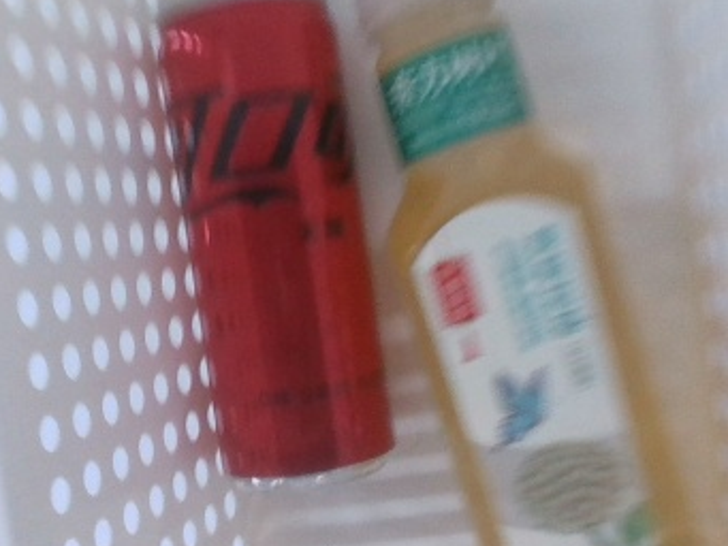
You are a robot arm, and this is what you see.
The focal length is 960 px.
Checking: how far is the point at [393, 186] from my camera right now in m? 0.317m
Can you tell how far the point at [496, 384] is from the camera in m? 0.256m
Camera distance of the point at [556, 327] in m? 0.250m
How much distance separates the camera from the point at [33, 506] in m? 0.219m
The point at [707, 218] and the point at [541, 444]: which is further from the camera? The point at [707, 218]
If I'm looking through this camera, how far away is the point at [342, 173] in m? 0.293m
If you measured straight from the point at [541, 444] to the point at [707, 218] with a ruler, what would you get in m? 0.112m
